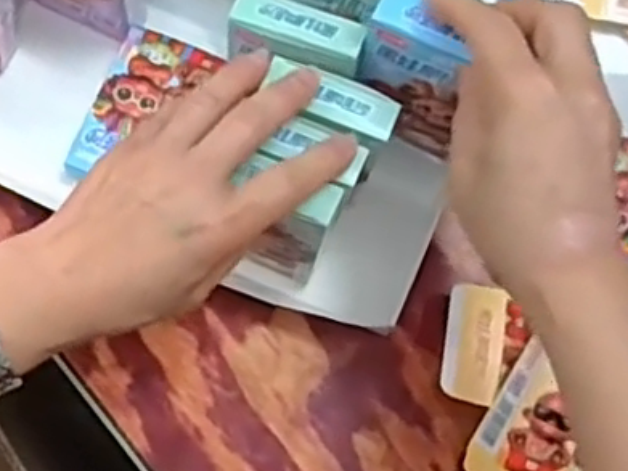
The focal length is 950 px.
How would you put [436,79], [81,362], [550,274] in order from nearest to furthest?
[550,274]
[436,79]
[81,362]

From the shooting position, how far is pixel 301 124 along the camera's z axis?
0.449 m

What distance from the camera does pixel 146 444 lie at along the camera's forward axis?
502 mm

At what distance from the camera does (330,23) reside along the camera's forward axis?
46.4 cm

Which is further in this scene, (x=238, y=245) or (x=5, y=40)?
(x=5, y=40)

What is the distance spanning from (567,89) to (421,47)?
8.1 cm

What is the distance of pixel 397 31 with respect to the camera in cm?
44.5

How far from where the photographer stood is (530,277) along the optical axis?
1.254 ft

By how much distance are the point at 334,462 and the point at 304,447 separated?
0.060 feet

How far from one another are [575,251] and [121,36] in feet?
0.943

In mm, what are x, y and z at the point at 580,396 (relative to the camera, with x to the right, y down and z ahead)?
(99, 60, 364)

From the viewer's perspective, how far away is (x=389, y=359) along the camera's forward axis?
20.55 inches

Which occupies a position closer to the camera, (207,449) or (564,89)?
(564,89)

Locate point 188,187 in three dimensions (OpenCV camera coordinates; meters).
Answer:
(-0.052, -0.020, 0.389)

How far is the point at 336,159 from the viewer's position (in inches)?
17.32

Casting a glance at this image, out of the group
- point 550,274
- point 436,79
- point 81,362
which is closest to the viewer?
point 550,274

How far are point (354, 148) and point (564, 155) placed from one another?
0.338 ft

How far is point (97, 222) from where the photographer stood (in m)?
0.391

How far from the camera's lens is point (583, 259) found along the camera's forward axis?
0.379m

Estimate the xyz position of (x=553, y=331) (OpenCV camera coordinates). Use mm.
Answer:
(91, 37, 374)

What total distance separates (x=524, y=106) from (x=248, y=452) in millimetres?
236

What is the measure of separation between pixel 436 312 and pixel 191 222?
189 millimetres
